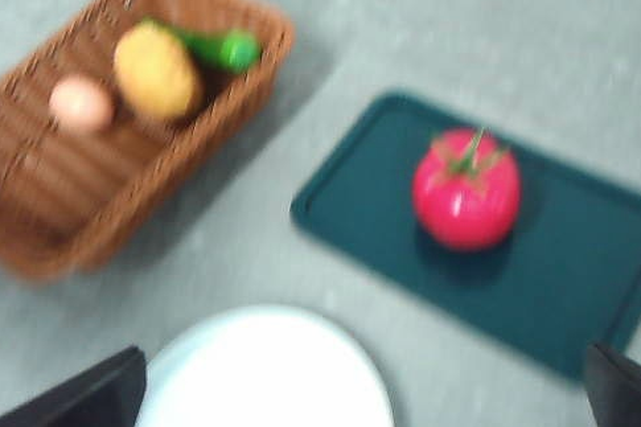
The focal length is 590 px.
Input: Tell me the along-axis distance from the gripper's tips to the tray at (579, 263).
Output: 0.29 m
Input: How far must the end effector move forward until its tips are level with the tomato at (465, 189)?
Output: 0.28 m
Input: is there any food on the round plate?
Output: No, the part of the plate in view is empty.
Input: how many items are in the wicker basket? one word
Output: Three
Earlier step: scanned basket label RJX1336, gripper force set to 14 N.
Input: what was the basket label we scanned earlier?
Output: The basket label was RJX1336.
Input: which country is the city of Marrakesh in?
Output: Marrakesh is in Morocco.
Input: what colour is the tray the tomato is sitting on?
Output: Dark teal
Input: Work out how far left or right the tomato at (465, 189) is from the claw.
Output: 0.07 m right
